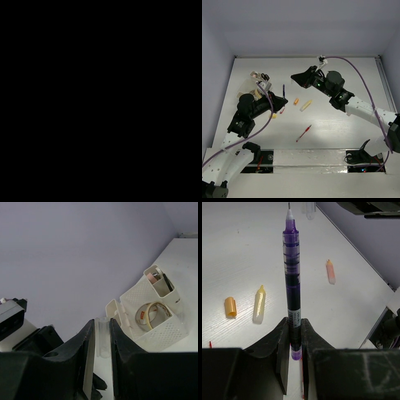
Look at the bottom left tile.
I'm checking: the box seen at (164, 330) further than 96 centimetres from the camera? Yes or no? no
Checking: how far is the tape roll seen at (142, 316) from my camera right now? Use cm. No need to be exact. 56 centimetres
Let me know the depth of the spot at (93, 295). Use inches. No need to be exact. 27 inches
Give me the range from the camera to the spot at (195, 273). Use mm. 524 millimetres
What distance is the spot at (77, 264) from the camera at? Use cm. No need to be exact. 63 centimetres
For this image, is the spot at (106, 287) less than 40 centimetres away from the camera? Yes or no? no
